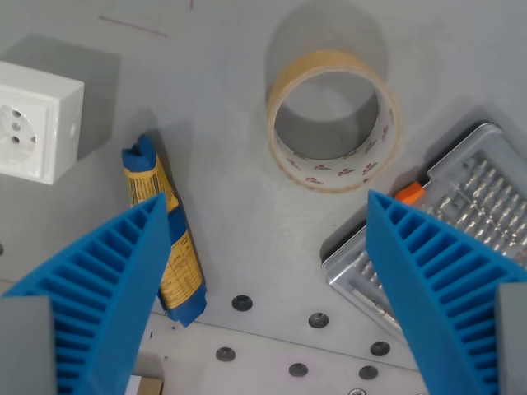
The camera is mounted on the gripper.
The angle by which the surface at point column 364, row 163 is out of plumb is 1°.
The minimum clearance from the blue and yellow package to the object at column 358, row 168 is 79 mm.
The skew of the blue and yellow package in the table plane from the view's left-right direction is 78°.
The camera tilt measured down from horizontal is 65°.
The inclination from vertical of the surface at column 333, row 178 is 1°.
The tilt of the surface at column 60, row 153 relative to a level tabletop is 87°.
